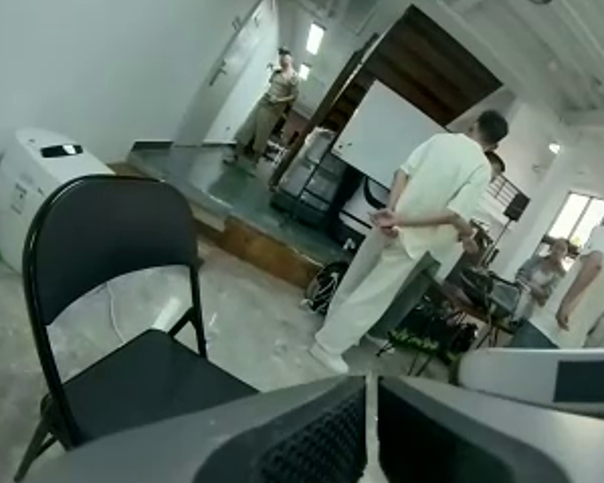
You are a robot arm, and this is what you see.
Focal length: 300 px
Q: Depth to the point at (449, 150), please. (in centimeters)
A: 138.3 cm
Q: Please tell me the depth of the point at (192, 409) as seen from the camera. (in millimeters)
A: 650 mm
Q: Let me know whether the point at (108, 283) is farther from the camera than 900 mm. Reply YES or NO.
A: YES
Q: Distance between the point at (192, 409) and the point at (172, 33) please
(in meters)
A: 2.343 m
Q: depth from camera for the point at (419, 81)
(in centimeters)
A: 309.0 cm
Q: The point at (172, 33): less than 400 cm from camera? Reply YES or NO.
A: YES
